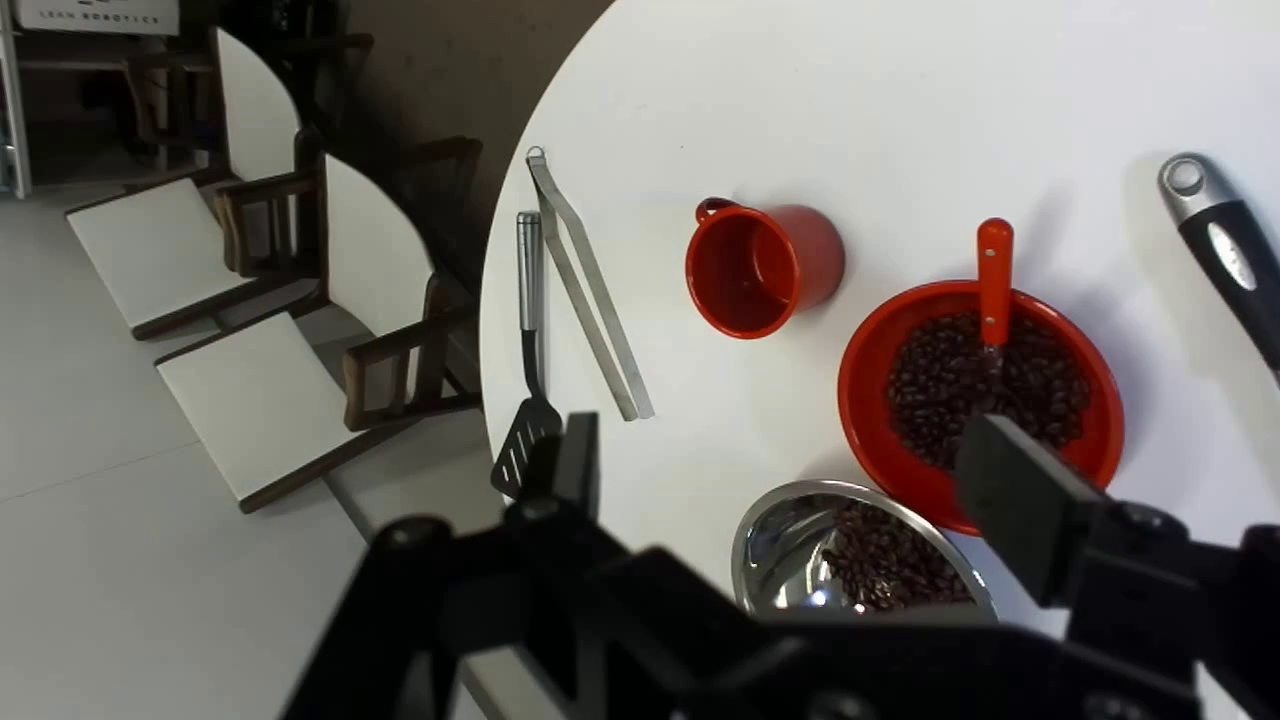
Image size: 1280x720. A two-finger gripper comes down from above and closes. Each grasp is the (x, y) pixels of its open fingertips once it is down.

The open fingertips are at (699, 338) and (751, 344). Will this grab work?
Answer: No

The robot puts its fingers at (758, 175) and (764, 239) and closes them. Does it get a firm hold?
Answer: Yes

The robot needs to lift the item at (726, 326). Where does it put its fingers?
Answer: [[782, 276], [849, 286]]

